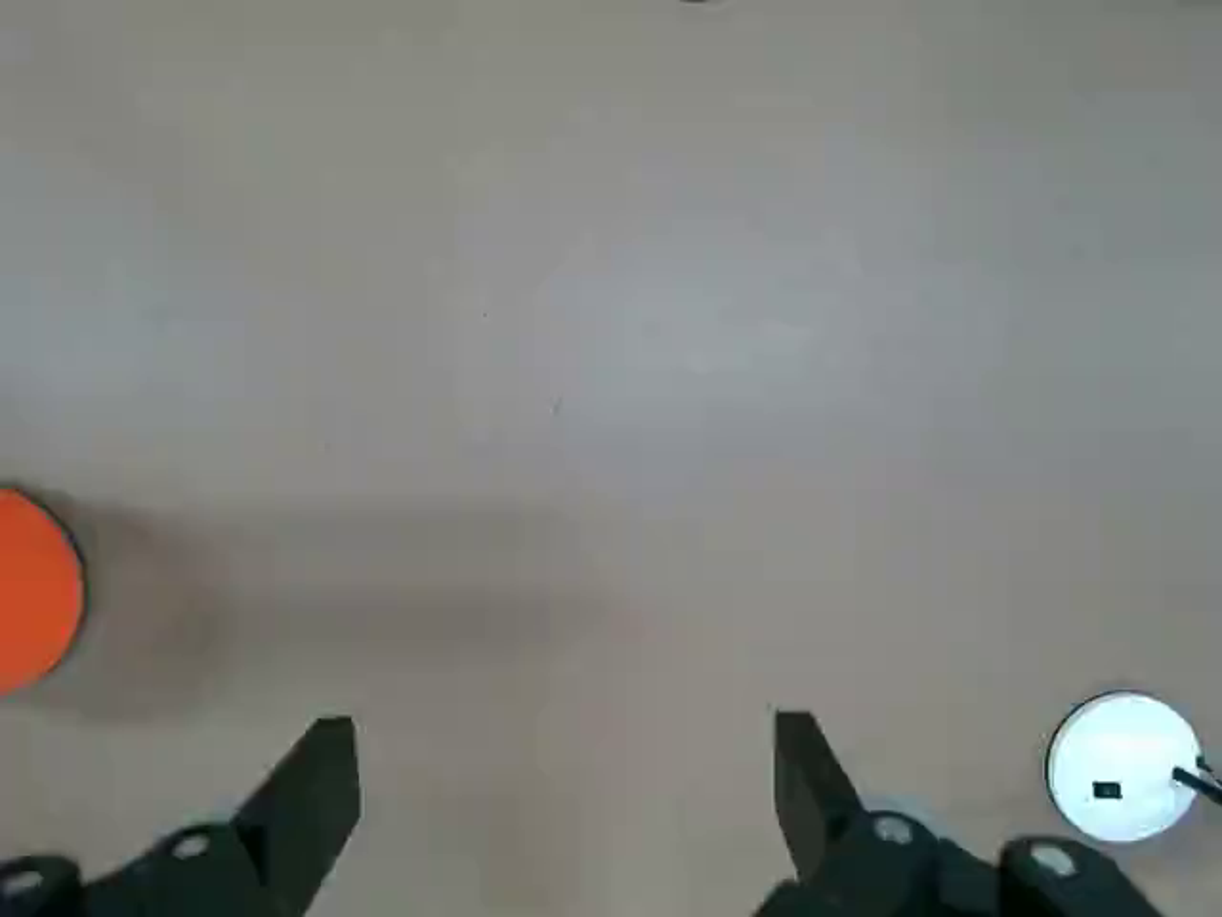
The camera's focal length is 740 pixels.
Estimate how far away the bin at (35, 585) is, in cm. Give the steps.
Actual span ~ 14.4 cm
Edge pixels: (43, 509), (43, 677)
Span in the image = 677 - 509 = 168 px
Distance from the camera = focal length * actual span / span in the image = 740 * 14.4 / 168 = 63.4 cm
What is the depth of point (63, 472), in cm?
62.2
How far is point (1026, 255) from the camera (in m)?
0.64
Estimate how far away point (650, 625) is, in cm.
64.9
